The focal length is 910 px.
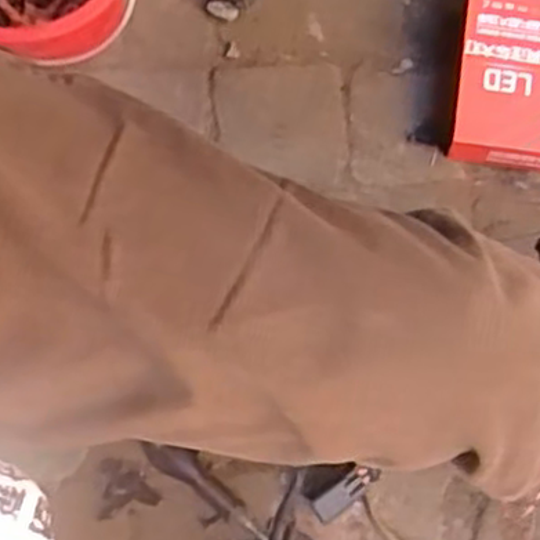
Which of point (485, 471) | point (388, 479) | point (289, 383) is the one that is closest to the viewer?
point (289, 383)

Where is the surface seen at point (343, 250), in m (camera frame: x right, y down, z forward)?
(0.033, -0.009, 0.411)

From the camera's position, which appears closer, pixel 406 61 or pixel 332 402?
pixel 332 402

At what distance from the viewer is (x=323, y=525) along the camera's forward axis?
766mm

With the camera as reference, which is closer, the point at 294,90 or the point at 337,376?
the point at 337,376

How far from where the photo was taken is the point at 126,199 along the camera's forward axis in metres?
0.409

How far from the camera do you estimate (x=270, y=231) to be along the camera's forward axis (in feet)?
1.345

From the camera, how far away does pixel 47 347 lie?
0.410 meters

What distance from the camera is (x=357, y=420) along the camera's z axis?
1.354 ft

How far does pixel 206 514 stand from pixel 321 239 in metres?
0.446

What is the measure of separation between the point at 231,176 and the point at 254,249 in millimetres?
40

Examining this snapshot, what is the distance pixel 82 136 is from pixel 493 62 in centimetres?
49.0

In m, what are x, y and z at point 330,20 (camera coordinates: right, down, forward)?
(0.059, -0.244, 0.877)

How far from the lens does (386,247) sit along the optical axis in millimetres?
417

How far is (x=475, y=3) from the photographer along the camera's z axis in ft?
2.673

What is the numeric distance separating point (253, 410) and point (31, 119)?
166mm

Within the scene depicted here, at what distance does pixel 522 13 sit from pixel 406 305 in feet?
1.674

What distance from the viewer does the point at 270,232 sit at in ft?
1.345

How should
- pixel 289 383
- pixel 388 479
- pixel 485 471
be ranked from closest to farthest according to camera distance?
pixel 289 383 < pixel 485 471 < pixel 388 479

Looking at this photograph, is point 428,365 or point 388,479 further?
point 388,479

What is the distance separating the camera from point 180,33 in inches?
34.44

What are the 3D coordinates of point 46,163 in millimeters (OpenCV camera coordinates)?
(-96, -46, 409)

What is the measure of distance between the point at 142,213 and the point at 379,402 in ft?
0.438
